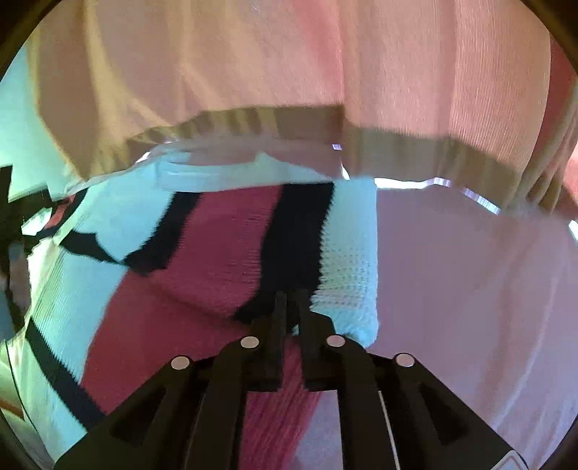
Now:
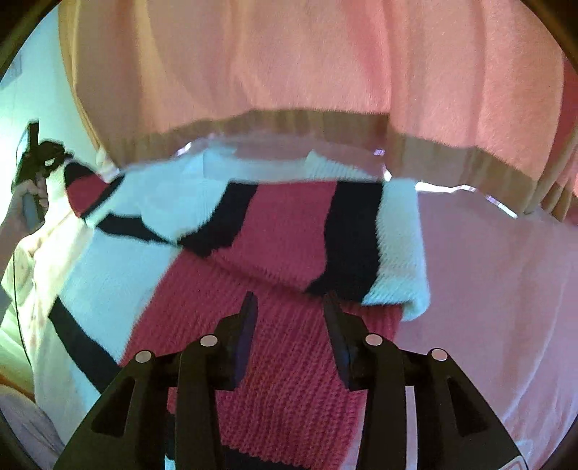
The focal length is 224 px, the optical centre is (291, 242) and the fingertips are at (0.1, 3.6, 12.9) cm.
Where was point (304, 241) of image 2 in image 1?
[241, 257]
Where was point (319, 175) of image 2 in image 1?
[267, 179]
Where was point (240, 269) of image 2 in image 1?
[175, 293]
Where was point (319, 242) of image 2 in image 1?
[256, 258]
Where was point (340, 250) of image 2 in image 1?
[276, 267]
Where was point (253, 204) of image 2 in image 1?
[194, 216]
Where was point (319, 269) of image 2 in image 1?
[251, 291]
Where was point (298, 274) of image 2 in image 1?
[229, 298]
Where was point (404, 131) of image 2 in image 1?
[359, 122]
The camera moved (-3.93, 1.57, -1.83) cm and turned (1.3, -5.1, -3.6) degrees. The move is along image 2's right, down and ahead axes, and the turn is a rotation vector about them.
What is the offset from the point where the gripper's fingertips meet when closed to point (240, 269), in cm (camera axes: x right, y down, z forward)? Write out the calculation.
Match in image 1: (175, 293)
Lens distortion: too large to triangulate
Depth ≈ 19.0 cm
Right of the camera ≈ -4.5 cm
Down from the camera ≈ 2.4 cm
From the fingertips = (right, down, depth) - fingertips = (-4.5, 2.4, 19.0) - (0.1, 3.6, 12.9) = (-4.6, -1.2, 6.1) cm
Would the fingertips close on that exact spot? no
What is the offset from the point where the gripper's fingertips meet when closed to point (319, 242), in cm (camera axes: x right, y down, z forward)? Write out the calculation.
Match in image 1: (256, 258)
Lens distortion: small
Corrected for the turn = (256, 258) rotated by (-1.3, 5.1, 3.6) degrees = (275, 261)
Parallax in x = 275 - 319 = -44 px
Pixels from centre = 275 - 291 = -16 px
Depth = (focal length * move right - pixels from centre * move ahead) / parallax = (224 * (-3.93) - (-16) * (-1.83)) / (-44) = (-880.32 - 29.28) / (-44) = -909.6 / (-44) = 20.7 cm
Right of the camera = (x - centre x) * depth / focal length = (319 - 291) * 20.7 / 224 = 2.6 cm
Down from the camera = (y - centre y) * depth / focal length = (242 - 242) * 20.7 / 224 = 0.0 cm
From the fingertips = (right, down, depth) - fingertips = (2.6, 0.0, 20.7) - (0.1, 3.6, 12.9) = (2.5, -3.6, 7.8) cm
Would the fingertips close on that exact spot? no
